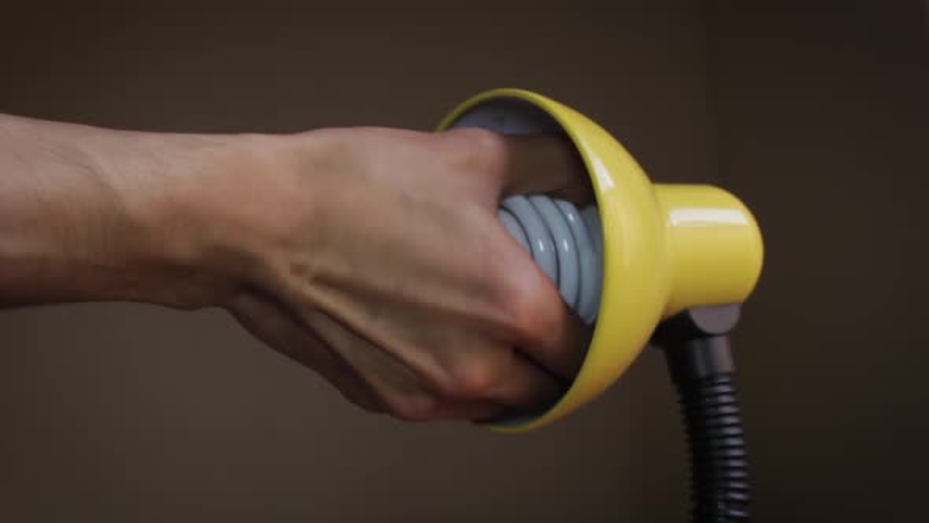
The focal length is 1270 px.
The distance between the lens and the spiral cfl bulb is 469 millimetres.
